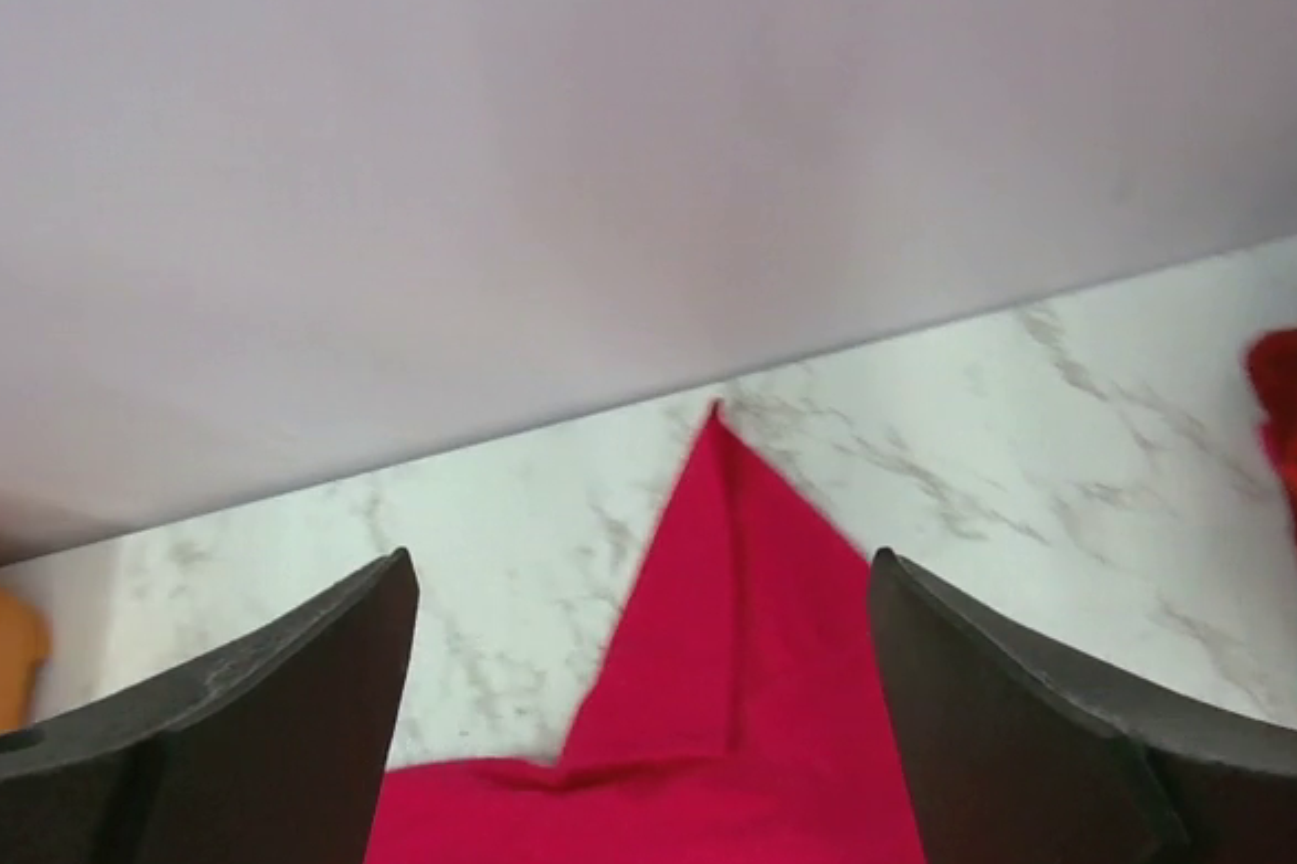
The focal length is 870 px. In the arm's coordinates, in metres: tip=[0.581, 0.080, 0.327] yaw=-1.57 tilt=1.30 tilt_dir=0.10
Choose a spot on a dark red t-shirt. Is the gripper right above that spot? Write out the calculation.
Dark red t-shirt: pixel (1291, 390)
Going straight down, the gripper lands at: (865, 744)
Offset right in the picture ≈ 0.201 m
Offset up in the picture ≈ 0.132 m
Picture right, in the arm's axes = (cos(yaw), sin(yaw)) = (cos(-1.57), sin(-1.57)) = (0.001, -1.000)
Picture up, in the arm's axes = (-sin(yaw), cos(yaw)) = (1.000, 0.001)
Move = offset right × picture right + offset up × picture up = 0.201 × (0.001, -1.000) + 0.132 × (1.000, 0.001) = (0.132, -0.201) m
New position = tip + move = (0.581, 0.080) + (0.132, -0.201) = (0.713, -0.121) m
Length of the move = √(0.132² + (-0.201)²) = 0.240 m
Lined up (within 0.02 m)? 0.240 ≥ 0.02, so no
